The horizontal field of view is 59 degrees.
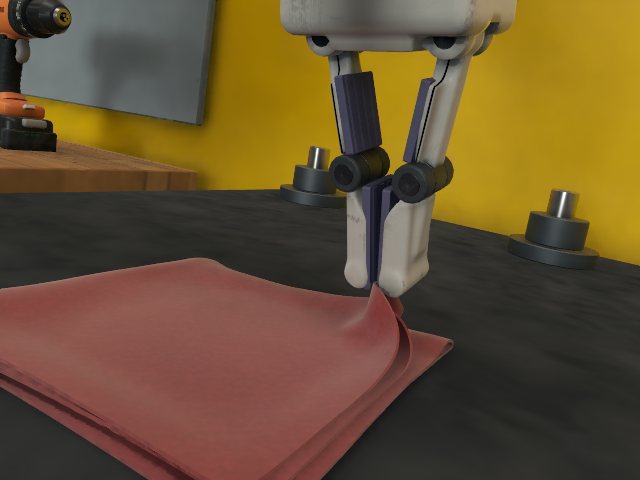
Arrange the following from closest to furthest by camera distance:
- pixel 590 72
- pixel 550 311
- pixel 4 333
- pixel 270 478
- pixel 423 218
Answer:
pixel 270 478
pixel 4 333
pixel 423 218
pixel 550 311
pixel 590 72

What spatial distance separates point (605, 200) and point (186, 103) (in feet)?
2.039

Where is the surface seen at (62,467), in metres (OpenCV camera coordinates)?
(-0.060, 0.053, 0.131)

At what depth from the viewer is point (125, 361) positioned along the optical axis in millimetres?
180

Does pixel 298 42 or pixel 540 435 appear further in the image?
pixel 298 42

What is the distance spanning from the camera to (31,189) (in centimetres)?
66.4

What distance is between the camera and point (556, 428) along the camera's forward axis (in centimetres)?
18.8

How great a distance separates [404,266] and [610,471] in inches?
3.73

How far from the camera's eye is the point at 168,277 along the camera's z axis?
0.269 metres

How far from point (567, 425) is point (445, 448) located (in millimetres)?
55

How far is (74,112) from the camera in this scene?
42.70 inches

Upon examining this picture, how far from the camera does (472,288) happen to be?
1.191ft

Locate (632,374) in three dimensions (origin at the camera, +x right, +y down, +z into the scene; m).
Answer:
(0.140, 0.060, 0.251)

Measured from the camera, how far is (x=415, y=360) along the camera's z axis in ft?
0.721

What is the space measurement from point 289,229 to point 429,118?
28.2 centimetres

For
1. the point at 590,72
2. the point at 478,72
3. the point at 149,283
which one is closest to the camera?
the point at 149,283

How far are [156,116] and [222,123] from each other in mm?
131

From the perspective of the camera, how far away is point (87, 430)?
0.145 meters

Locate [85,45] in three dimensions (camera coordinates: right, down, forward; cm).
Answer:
(-42.6, -35.3, 101.9)

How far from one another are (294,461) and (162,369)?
0.199ft

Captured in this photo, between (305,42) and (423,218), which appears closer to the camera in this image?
(423,218)

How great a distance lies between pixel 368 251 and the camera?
225mm

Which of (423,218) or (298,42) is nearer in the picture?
(423,218)
